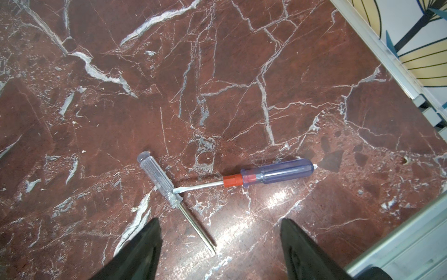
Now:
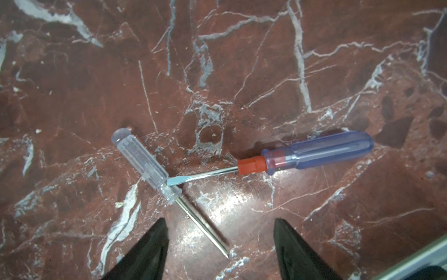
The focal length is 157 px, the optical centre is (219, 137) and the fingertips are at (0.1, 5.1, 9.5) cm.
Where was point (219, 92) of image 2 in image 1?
[212, 129]
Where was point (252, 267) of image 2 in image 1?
[234, 266]
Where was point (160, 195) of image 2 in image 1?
[166, 202]
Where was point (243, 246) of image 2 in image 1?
[228, 247]
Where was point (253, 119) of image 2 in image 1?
[235, 148]
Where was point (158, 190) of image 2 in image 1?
[165, 198]
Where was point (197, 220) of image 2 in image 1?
[192, 223]
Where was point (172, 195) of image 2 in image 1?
[175, 201]
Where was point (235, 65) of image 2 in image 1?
[224, 112]
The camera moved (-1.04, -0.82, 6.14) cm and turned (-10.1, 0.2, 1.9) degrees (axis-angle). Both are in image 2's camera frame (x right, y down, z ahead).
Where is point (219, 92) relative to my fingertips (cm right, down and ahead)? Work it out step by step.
In image 1: (212, 129)
Lens distortion: small
Corrected for the turn = (212, 129) rotated by (10.1, -0.2, -1.9) degrees = (211, 101)
Parallax in y = 101 - 92 = 9 px, too small to triangulate
Estimated depth ~ 13.6 cm
Right of the camera ~ 0.0 cm
Down from the camera ~ -3.7 cm
Offset = (right, down, depth) - fingertips = (0.0, -3.7, 13.6) - (0.1, 5.1, 9.5) = (-0.1, -8.8, 4.1) cm
Between the fingers? no
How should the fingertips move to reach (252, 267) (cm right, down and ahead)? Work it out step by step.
In image 1: (234, 266)
Lens distortion: small
Corrected for the turn = (234, 266) rotated by (10.1, -0.2, -1.9) degrees = (235, 225)
Parallax in y = 225 - 267 = -42 px
Pixels from centre = 225 - 137 = 88 px
Depth = (focal length * move down - pixels from centre * move ahead) / parallax = (157 * (-0.82) - 88 * 6.14) / (-42) = (-128.74 - 540.32) / (-42) = -669.06 / (-42) = 15.9 cm
Right of the camera ~ 3.4 cm
Down from the camera ~ 12.3 cm
Offset = (right, down, depth) - fingertips = (3.4, 12.3, 15.9) - (0.1, 5.1, 9.5) = (3.3, 7.2, 6.4) cm
Between the fingers? no
